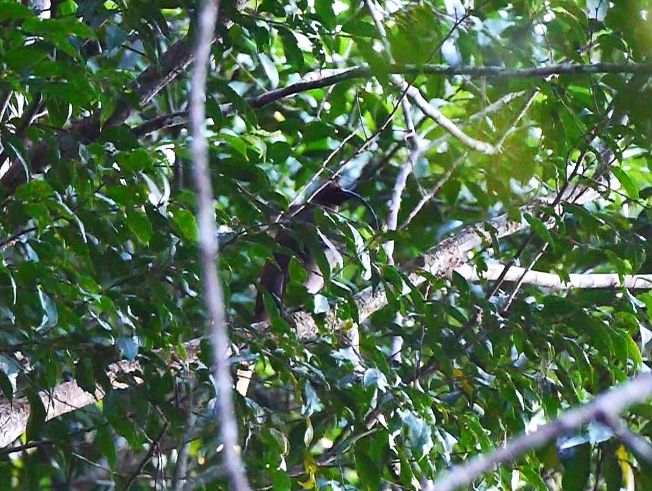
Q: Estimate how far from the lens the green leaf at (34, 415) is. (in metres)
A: 1.63 metres
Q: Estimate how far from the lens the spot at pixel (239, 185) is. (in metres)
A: 1.72 metres
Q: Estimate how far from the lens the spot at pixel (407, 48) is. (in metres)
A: 1.68 metres
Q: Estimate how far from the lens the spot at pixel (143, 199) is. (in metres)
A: 1.58 metres
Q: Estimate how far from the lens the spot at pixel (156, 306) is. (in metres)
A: 1.65 metres
